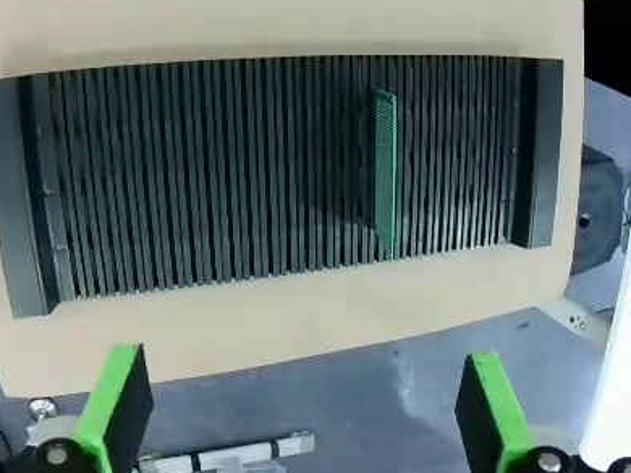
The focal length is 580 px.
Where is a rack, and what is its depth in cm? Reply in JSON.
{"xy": [212, 175], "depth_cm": 44.1}
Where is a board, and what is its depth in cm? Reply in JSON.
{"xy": [385, 169], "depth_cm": 44.1}
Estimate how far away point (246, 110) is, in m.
0.435
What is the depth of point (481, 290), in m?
0.569
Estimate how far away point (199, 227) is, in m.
0.450
